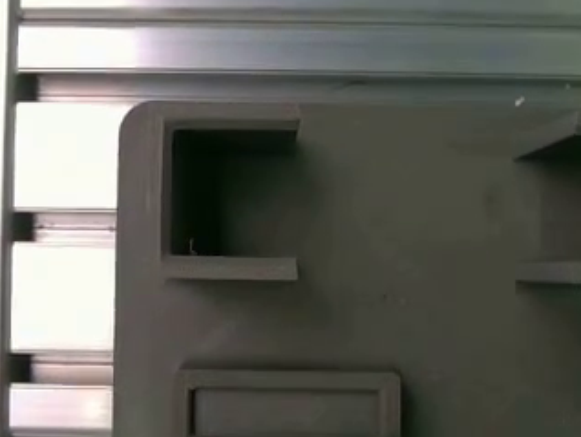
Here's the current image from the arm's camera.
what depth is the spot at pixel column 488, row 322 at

Around 7.8 in.

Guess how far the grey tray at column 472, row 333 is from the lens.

7.8 in.

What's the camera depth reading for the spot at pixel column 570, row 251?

Around 7.9 in.

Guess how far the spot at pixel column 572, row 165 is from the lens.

Its depth is about 7.8 in.

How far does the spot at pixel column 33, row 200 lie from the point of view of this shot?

Close to 8.0 in.

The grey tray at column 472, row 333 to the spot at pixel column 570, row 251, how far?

Around 1.4 in, point to point.

